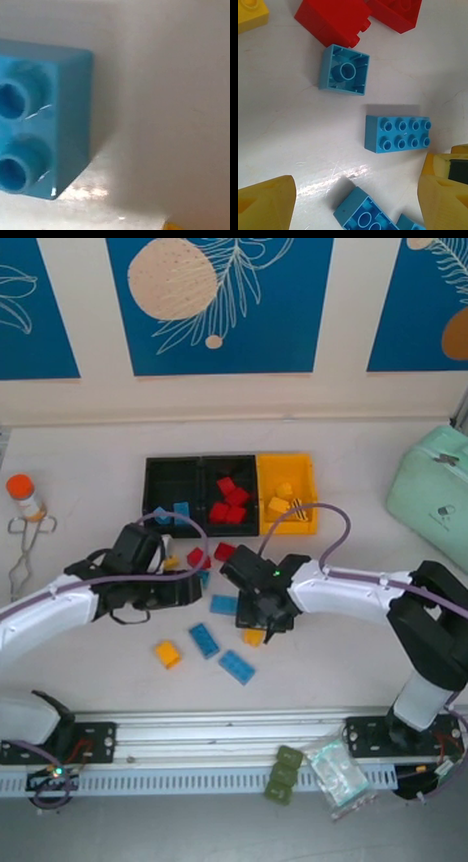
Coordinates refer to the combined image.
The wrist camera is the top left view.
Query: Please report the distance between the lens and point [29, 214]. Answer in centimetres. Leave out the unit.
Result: 12.0
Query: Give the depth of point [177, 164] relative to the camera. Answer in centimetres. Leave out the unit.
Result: 10.1
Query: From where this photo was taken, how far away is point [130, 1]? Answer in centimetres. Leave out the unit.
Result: 9.3
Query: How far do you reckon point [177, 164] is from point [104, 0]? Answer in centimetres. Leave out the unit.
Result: 4.4
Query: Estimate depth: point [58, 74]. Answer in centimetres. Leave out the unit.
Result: 8.5
